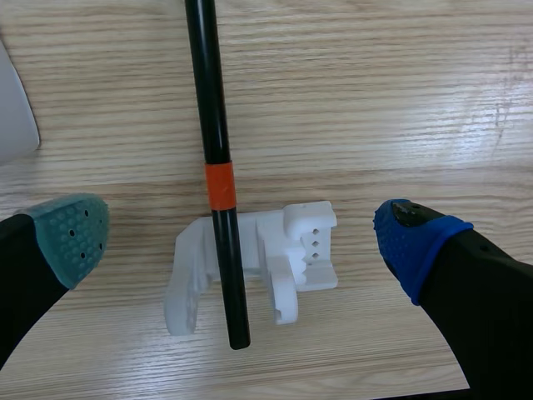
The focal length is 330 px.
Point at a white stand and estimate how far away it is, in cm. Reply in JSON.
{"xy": [286, 243], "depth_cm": 16.8}
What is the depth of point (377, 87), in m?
0.165
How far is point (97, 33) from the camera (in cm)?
14.2
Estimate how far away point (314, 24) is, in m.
0.150
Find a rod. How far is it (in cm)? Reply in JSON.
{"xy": [202, 32], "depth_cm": 12.4}
